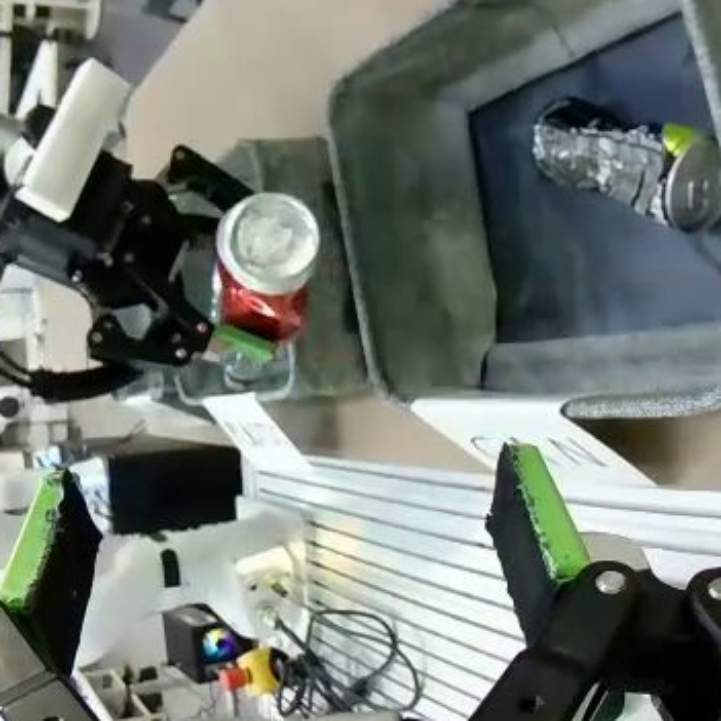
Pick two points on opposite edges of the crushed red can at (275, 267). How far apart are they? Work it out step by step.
Real size ~ 4.9 cm
Opposite edges: (219, 256), (311, 275)
Size in pixels = sqrt((311 - 219)**2 + (275 - 256)**2) = 94 px
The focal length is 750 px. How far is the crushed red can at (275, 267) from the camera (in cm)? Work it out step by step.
Depth = focal length * real size / size in pixels = 750 * 4.9 / 94 = 39.1 cm
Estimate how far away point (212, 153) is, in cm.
96.8
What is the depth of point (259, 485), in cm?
118.1
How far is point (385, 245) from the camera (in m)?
0.504
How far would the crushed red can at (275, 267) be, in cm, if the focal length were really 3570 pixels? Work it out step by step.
Depth = focal length * real size / size in pixels = 3570 * 4.9 / 94 = 186.1 cm
